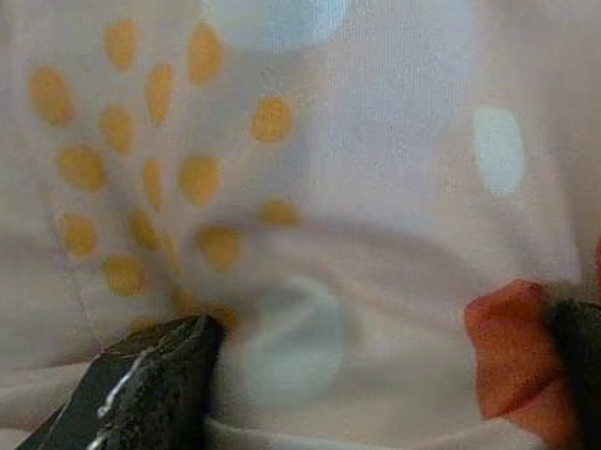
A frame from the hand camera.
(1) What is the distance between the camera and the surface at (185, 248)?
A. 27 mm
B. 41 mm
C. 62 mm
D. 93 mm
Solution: D
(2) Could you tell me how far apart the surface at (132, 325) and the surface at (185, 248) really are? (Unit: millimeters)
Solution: 18 mm
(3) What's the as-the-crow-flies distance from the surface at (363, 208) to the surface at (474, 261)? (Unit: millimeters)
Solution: 19 mm
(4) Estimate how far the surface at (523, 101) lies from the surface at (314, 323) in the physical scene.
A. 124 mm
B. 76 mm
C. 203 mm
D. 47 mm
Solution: D
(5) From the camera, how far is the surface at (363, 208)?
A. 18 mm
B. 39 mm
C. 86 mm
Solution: C
